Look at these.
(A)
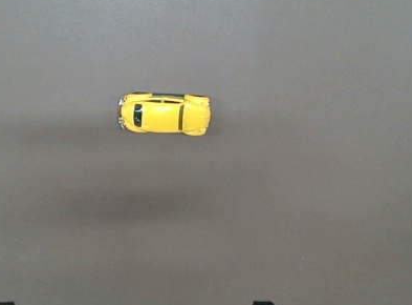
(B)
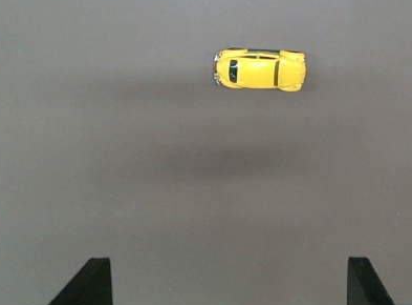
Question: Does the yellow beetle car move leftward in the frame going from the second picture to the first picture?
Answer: Yes

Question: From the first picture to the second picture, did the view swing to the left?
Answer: Yes

